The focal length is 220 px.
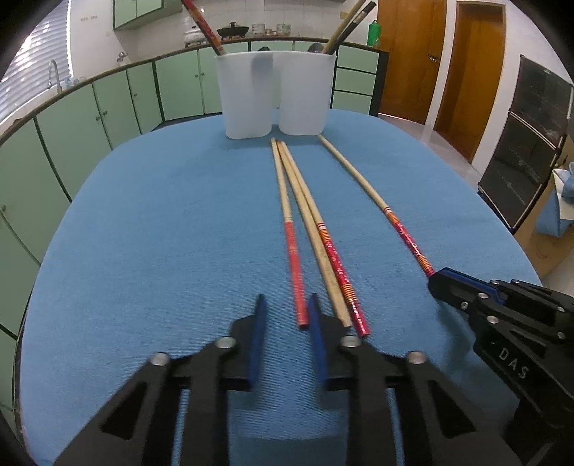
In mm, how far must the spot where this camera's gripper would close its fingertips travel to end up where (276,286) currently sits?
11

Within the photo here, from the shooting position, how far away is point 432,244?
16.1cm

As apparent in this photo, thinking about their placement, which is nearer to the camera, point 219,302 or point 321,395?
point 321,395

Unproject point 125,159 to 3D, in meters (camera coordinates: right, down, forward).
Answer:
(-0.252, -0.131, 0.255)

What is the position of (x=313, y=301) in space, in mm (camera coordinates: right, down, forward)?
(14, 31, 115)

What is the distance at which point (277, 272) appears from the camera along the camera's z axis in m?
0.142

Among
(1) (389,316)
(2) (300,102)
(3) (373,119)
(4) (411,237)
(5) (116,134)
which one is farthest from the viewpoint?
(5) (116,134)

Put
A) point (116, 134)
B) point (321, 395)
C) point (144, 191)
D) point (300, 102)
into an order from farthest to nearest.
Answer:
point (116, 134)
point (300, 102)
point (144, 191)
point (321, 395)

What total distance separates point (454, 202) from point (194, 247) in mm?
280

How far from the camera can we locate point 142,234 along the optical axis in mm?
159

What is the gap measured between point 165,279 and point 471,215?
31.6 cm

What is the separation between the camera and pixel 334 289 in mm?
129

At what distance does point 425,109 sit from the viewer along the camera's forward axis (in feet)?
6.476

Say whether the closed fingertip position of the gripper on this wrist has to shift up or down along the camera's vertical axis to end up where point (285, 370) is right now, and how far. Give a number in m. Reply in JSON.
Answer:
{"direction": "down", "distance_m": 0.032}

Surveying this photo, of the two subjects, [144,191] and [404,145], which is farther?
[404,145]

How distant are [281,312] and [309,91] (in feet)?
0.841

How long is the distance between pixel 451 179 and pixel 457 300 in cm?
22.9

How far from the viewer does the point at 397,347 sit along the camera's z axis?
10.9 centimetres

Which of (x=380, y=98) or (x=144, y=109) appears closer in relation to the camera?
(x=144, y=109)

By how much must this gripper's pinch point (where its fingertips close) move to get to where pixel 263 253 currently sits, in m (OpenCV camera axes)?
(-0.016, -0.028, 0.020)

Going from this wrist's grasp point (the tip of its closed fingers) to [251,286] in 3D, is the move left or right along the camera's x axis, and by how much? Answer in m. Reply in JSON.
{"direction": "left", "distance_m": 0.022}

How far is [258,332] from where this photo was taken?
0.092 meters

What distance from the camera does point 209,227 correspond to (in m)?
0.166

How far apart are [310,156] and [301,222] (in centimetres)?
11.1

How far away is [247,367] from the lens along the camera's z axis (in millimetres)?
68

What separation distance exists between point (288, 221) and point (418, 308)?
0.375ft

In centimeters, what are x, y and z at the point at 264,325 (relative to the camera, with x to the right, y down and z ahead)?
(-1.1, 4.2, 10.8)
